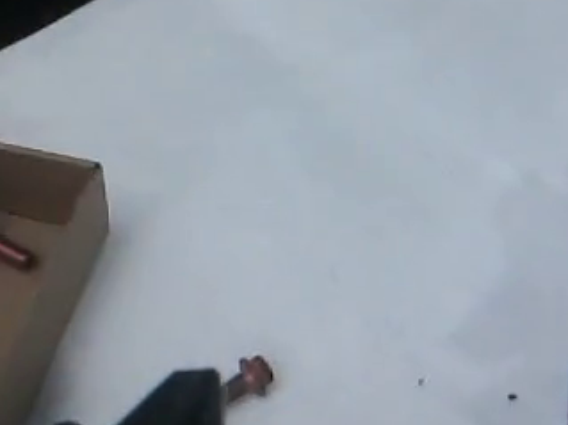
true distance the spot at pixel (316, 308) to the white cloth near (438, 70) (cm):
26
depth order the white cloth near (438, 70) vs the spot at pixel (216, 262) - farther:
white cloth near (438, 70)
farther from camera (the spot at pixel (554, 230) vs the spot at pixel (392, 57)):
spot at pixel (392, 57)
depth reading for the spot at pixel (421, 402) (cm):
45
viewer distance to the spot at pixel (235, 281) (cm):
50
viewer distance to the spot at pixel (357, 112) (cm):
62
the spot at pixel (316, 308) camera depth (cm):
49
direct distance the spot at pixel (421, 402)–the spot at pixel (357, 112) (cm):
24
